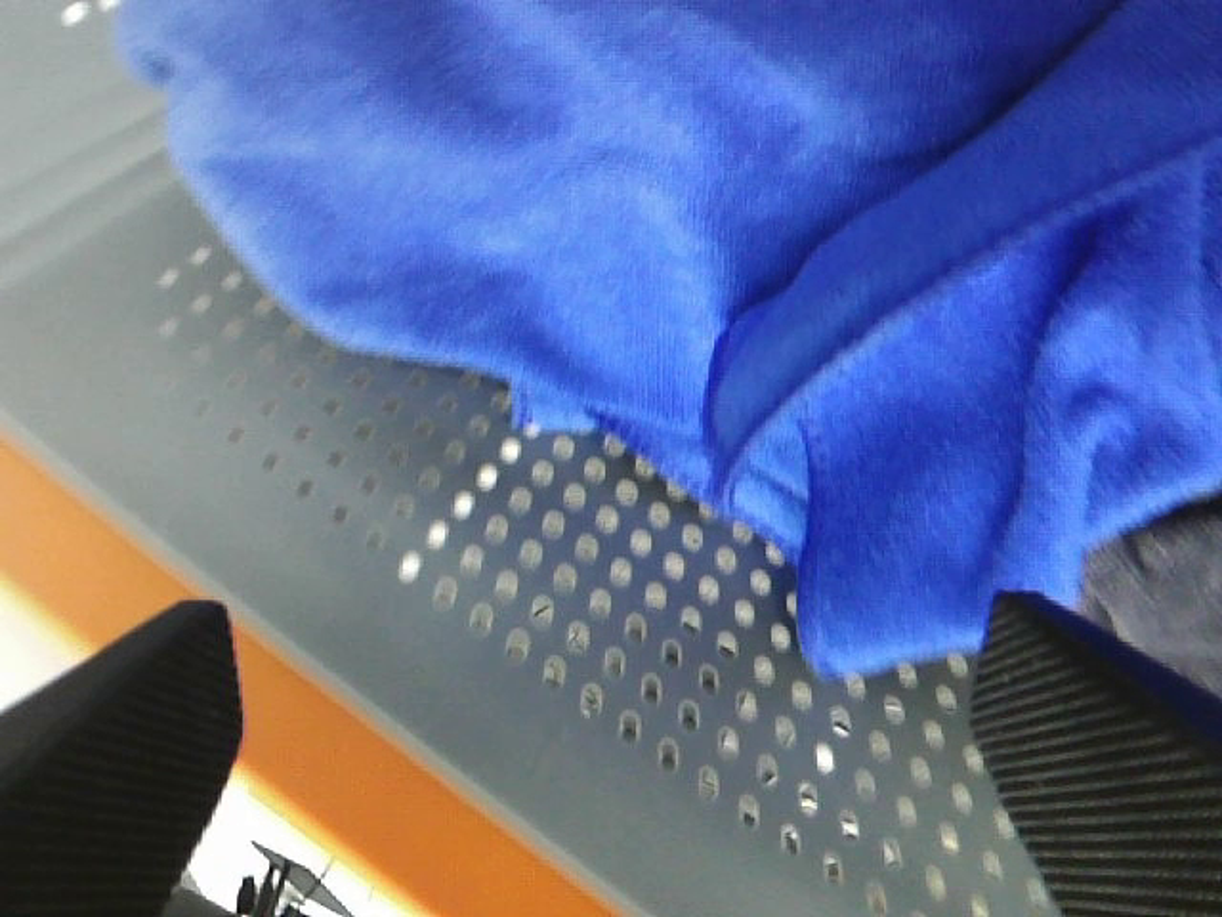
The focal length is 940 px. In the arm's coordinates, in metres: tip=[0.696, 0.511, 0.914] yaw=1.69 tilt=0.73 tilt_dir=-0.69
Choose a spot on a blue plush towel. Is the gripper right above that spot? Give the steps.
Blue plush towel: pixel (764, 247)
Going straight down, the gripper lands at: (808, 376)
Gap right in the image ~ -0.025 m
Gap up in the image ~ -0.009 m (as if seen from straight overhead; perspective puts the point's pixel above the landing spot)
Image right, in the arm's axes = (cos(yaw), sin(yaw)) = (cos(1.69), sin(1.69)) = (-0.119, 0.993)
Image up, in the arm's axes = (-sin(yaw), cos(yaw)) = (-0.993, -0.119)
Move = gap right * image right + gap up * image up = -0.025 * (-0.119, 0.993) + (-0.009) * (-0.993, -0.119) = (0.012, -0.024) m
New position = tip + move = (0.696, 0.511) + (0.012, -0.024) = (0.708, 0.487) m
Distance to move = sqrt(0.012**2 + (-0.024)**2) = 0.027 m
Lined up (within 0.02 m)? 0.027 >= 0.02, so no
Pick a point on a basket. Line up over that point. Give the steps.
Basket: pixel (631, 648)
Going straight down, the gripper lands at: (808, 376)
Gap right in the image ~ -0.020 m
Gap up in the image ~ -0.087 m
Image right, in the arm's axes = (cos(yaw), sin(yaw)) = (cos(1.69), sin(1.69)) = (-0.119, 0.993)
Image up, in the arm's axes = (-sin(yaw), cos(yaw)) = (-0.993, -0.119)
Move = gap right * image right + gap up * image up = -0.020 * (-0.119, 0.993) + (-0.087) * (-0.993, -0.119) = (0.089, -0.010) m
New position = tip + move = (0.696, 0.511) + (0.089, -0.010) = (0.785, 0.501) m
Distance to move = sqrt(0.089**2 + (-0.010)**2) = 0.090 m
Already lined up (within 0.02 m)? 0.090 >= 0.02, so no
